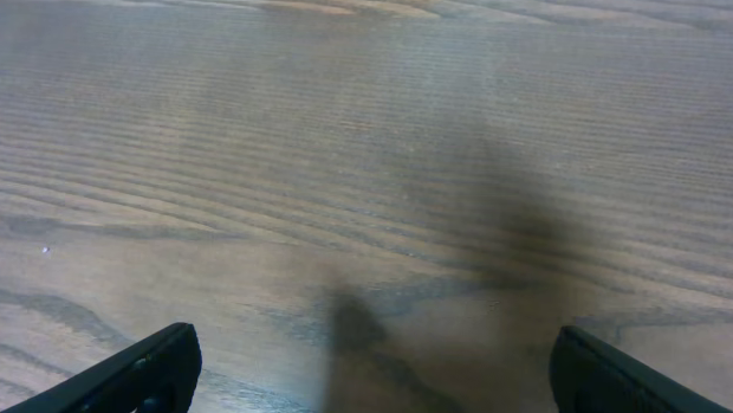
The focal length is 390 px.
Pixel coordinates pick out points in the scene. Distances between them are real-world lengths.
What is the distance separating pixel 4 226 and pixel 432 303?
0.822 feet

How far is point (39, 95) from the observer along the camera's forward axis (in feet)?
0.91

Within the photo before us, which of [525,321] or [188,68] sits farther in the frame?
[188,68]

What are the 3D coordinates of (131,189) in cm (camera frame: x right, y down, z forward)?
(-13.9, -1.0, 22.8)

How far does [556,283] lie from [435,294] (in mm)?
56

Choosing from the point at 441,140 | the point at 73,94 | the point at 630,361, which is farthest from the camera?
the point at 73,94

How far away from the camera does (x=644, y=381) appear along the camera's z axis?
6.4 cm

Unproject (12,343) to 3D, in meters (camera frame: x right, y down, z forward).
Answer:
(-0.177, 0.069, 0.192)

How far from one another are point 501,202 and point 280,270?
0.12m

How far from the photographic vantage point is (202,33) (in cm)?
28.8

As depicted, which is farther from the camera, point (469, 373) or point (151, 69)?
point (151, 69)

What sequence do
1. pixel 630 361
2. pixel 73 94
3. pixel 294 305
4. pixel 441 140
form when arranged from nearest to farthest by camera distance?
pixel 630 361
pixel 294 305
pixel 441 140
pixel 73 94

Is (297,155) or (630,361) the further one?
(297,155)

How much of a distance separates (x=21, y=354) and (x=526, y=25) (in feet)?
1.13

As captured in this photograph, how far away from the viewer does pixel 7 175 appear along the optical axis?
0.799ft

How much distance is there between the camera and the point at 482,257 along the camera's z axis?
0.18 meters

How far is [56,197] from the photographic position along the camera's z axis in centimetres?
23.2

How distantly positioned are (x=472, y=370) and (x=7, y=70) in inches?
15.14

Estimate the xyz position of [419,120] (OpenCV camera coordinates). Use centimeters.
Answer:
(3.1, -5.1, 22.8)

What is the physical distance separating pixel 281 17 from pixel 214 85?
7.6 centimetres

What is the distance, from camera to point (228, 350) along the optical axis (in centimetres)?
17.9

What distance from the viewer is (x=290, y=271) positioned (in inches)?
7.61

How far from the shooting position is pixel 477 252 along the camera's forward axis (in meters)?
0.19
